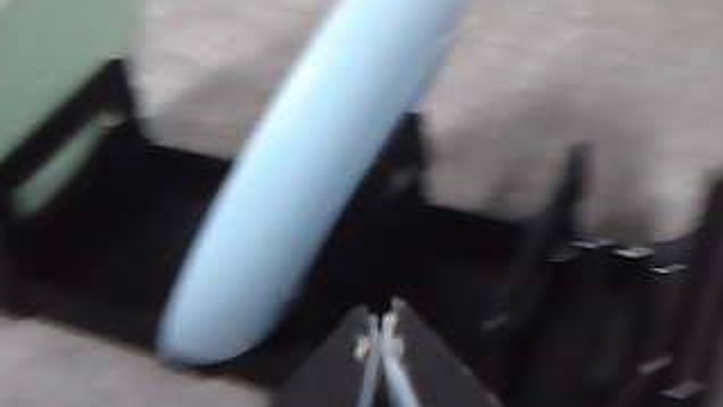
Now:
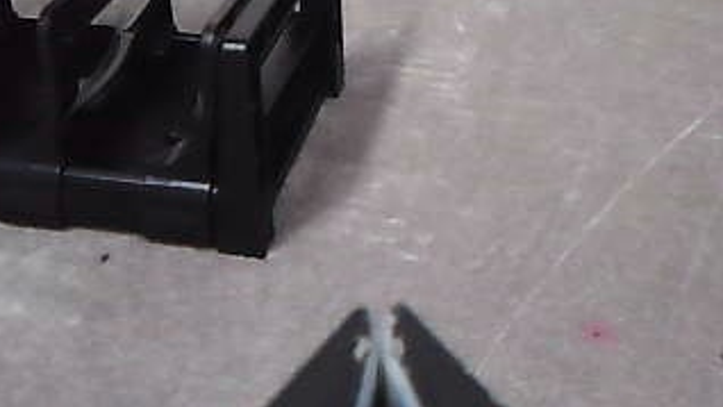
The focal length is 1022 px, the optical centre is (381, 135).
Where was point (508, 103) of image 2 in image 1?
out of view
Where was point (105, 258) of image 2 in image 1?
out of view
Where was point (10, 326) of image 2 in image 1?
out of view
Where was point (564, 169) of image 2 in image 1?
out of view
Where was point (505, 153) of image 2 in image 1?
out of view
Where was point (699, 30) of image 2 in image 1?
out of view
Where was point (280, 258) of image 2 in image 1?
out of view
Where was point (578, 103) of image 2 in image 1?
out of view
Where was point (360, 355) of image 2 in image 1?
on the gripper
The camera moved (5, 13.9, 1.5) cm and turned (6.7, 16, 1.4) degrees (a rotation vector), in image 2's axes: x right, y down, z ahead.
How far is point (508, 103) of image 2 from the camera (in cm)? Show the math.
In image 1: out of view, so can't triangulate
Depth ≈ 41.5 cm
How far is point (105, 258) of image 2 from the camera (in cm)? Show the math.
In image 1: out of view, so can't triangulate
Depth ≈ 33.4 cm
